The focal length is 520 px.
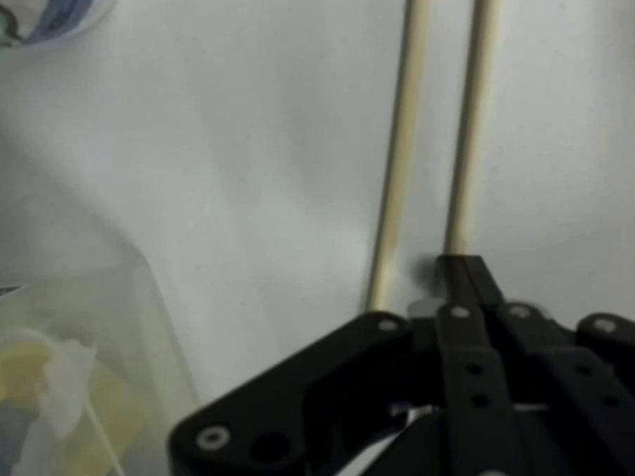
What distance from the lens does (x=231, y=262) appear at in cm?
18.1

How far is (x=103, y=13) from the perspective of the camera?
0.508ft

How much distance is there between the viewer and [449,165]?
0.520 ft

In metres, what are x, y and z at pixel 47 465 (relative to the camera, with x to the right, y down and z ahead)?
(-0.088, 0.075, 0.178)

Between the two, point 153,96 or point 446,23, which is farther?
point 153,96

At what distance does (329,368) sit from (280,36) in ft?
0.326

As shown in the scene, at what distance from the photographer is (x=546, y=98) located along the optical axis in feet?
0.484

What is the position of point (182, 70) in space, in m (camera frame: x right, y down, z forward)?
(-0.041, -0.051, 0.161)

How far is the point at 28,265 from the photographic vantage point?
192 millimetres

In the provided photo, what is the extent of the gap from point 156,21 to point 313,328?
110mm

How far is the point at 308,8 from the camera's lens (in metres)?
0.149

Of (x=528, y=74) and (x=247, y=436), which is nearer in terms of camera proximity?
(x=247, y=436)

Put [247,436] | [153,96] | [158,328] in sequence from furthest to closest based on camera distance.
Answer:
[158,328] → [153,96] → [247,436]

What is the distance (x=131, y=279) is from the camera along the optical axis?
0.614 ft

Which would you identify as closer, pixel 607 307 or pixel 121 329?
pixel 607 307

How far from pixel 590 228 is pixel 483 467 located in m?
0.115

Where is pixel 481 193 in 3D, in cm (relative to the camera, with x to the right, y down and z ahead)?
(5.2, -1.4, 16.0)

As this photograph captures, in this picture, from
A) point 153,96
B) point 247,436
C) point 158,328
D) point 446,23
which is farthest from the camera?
point 158,328

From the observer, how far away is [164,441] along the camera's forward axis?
0.204 metres

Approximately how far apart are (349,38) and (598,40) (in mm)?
71

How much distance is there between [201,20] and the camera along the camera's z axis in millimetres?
155

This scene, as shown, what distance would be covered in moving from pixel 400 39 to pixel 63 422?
15.7cm
